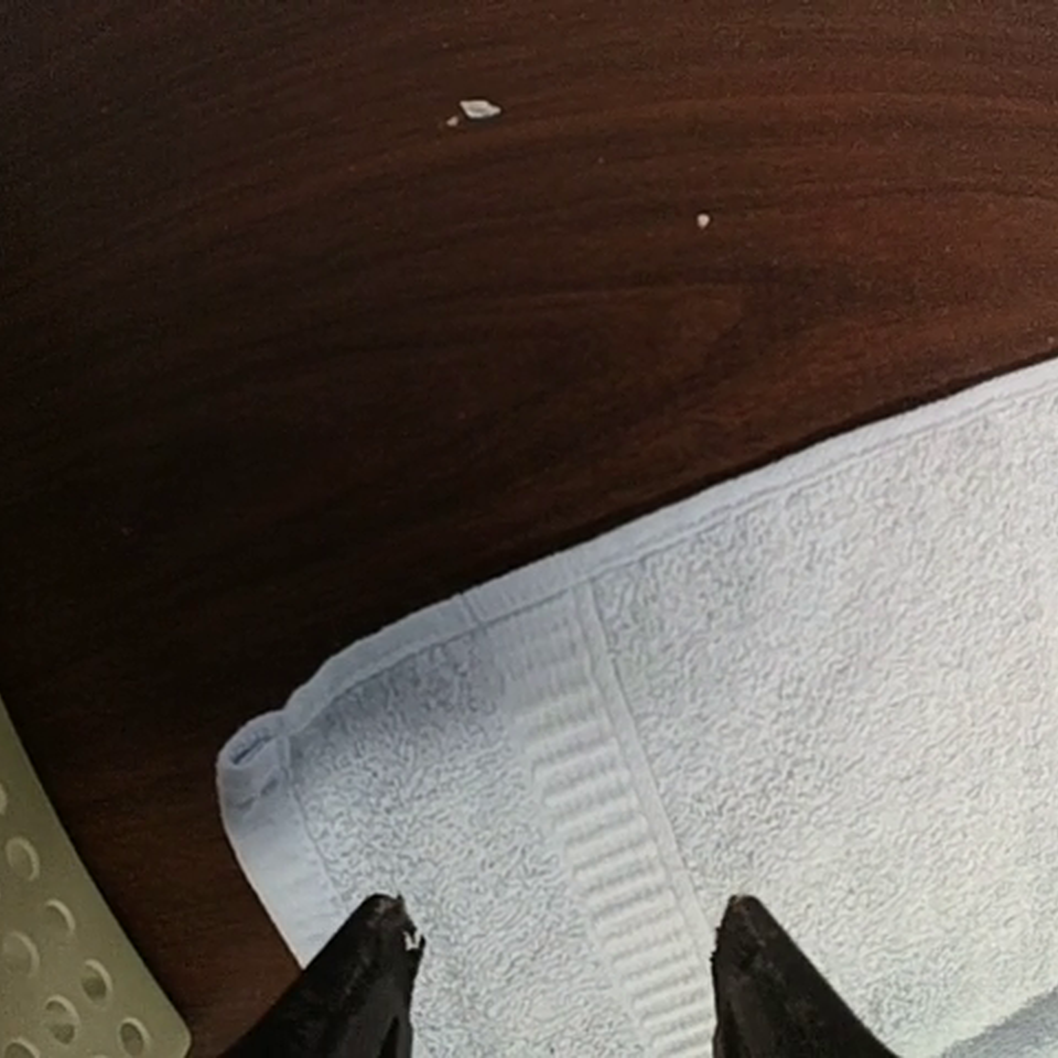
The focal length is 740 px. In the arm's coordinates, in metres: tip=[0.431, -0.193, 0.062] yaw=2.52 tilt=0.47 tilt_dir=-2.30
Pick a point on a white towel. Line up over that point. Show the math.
White towel: at (898, 688)
Going straight down, the gripper lands at: (545, 824)
Error right in the image ≈ 0.076 m
Error up in the image ≈ 0.026 m
Image right, in the arm's axes = (cos(yaw), sin(yaw)) = (cos(2.52), sin(2.52)) = (-0.813, 0.582)
Image up, in the arm's axes = (-sin(yaw), cos(yaw)) = (-0.582, -0.813)
Move = error right × image right + error up × image up = 0.076 × (-0.813, 0.582) + 0.026 × (-0.582, -0.813) = (-0.077, 0.023) m
Target = tip + move = (0.431, -0.193) + (-0.077, 0.023) = (0.354, -0.170) m
Length of the move = √((-0.077)² + 0.023²) = 0.080 m
Already lined up (within 0.02 m)? 0.080 ≥ 0.02, so no
